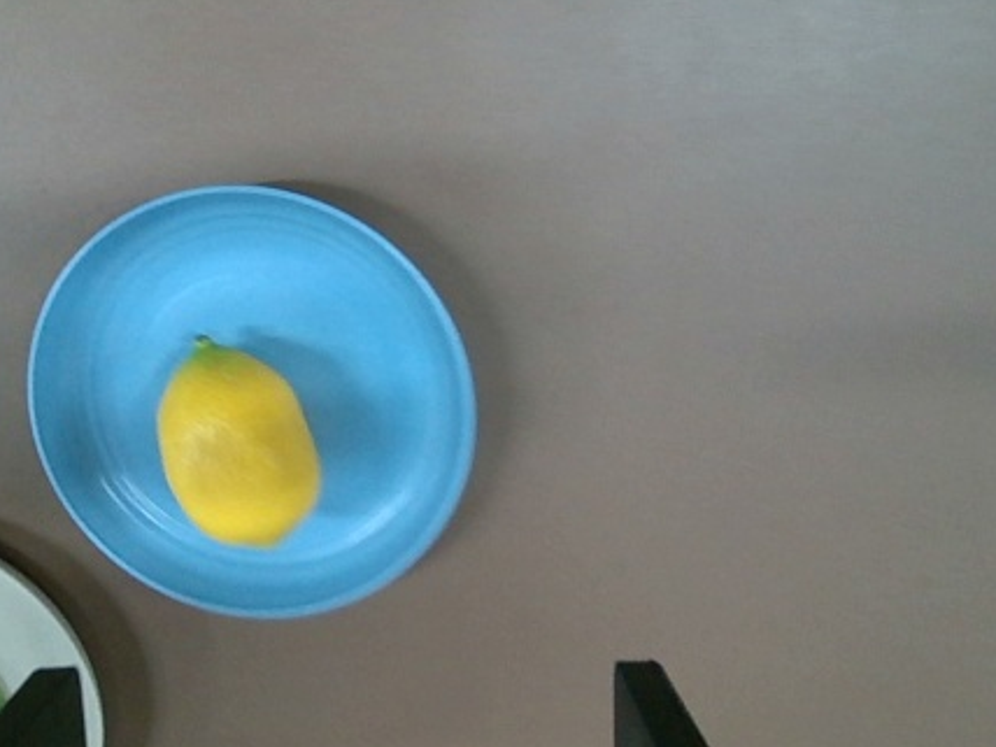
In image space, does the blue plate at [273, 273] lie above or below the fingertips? above
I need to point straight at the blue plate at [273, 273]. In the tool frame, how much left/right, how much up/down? 47 mm to the left and 65 mm up
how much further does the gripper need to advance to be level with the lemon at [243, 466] about 196 mm
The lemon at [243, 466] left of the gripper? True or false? true
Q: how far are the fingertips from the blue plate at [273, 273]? about 258 mm
